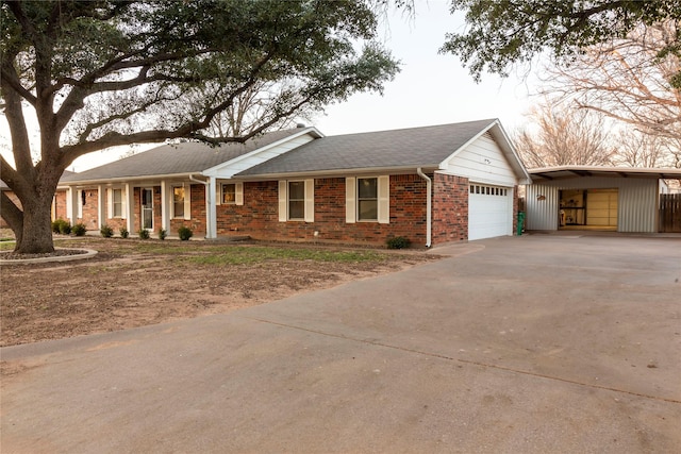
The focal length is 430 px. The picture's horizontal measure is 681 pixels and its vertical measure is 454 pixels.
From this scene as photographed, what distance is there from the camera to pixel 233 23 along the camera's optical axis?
8.66 metres

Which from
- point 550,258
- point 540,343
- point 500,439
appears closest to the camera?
point 500,439

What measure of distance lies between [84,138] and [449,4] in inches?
421

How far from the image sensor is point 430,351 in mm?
3941

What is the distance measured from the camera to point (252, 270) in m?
8.80

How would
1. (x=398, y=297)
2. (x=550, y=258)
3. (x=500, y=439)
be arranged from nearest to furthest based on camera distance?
(x=500, y=439), (x=398, y=297), (x=550, y=258)

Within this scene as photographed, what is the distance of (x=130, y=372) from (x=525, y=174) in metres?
18.0

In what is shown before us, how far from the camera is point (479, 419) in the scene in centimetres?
265

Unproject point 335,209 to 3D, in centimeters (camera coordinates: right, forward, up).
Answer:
(-16, 1446, 57)

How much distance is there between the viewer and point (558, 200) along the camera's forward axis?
21.0 m

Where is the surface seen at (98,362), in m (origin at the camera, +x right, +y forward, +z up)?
(-2.10, 3.73, -1.17)

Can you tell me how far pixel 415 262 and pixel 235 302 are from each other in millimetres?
5108

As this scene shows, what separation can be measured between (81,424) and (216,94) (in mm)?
10472

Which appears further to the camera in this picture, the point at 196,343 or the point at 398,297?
the point at 398,297

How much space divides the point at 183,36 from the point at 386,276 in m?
6.82

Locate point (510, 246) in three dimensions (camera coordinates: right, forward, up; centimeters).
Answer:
(526, 1331, -59)

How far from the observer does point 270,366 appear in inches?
141

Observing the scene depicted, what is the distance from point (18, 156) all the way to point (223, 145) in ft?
31.9

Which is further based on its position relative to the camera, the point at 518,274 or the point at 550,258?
the point at 550,258

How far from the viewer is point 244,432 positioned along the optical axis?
2543 mm

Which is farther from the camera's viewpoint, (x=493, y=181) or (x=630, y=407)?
(x=493, y=181)

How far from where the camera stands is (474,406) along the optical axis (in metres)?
2.82

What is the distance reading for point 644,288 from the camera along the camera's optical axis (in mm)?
6531
